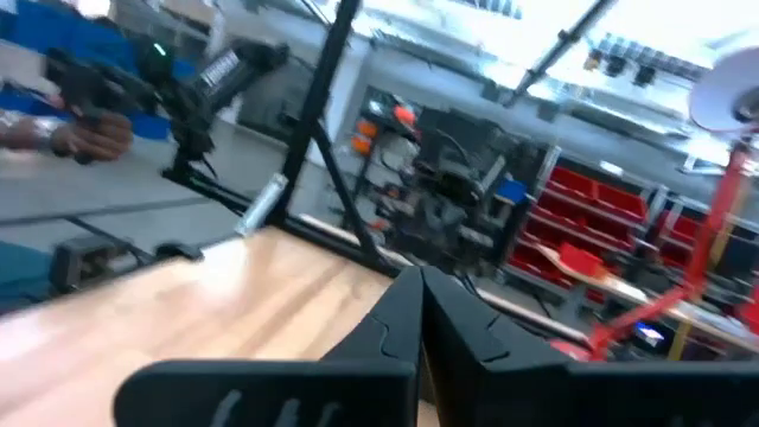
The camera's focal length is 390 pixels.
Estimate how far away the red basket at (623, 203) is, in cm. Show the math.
Physical span: about 49.8 cm
Edges: (597, 196), (645, 211)
Apparent span = sqrt((645 - 597)^2 + (211 - 196)^2) = 50 px
Depth = focal length * physical span / apparent span = 390 * 49.8 / 50 = 388.4 cm
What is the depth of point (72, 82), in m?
0.612
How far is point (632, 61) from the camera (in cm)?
411.0
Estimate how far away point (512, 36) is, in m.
4.363
